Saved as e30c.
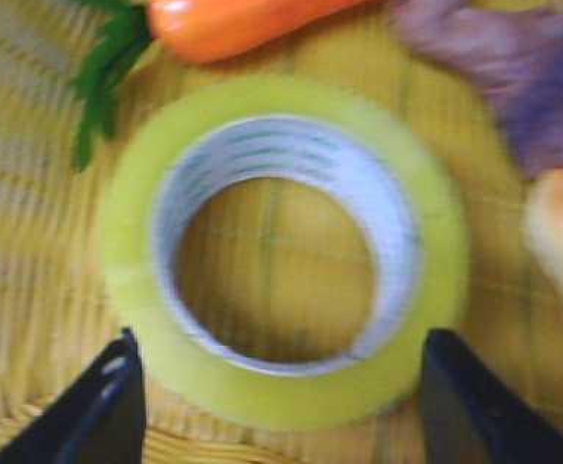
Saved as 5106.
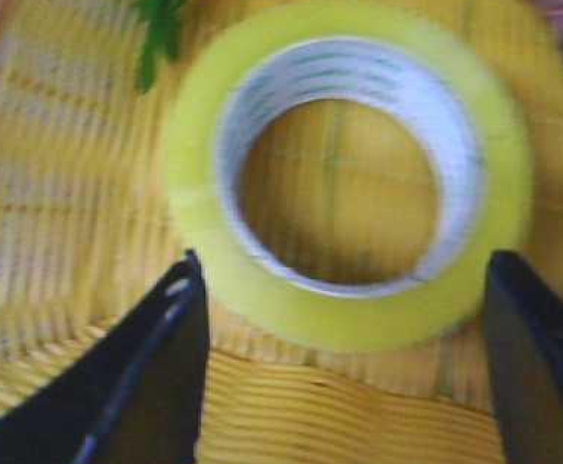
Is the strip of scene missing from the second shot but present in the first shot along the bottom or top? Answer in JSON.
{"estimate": "top"}
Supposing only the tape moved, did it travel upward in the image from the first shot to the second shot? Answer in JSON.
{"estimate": "yes"}
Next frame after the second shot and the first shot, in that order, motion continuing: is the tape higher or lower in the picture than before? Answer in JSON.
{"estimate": "lower"}
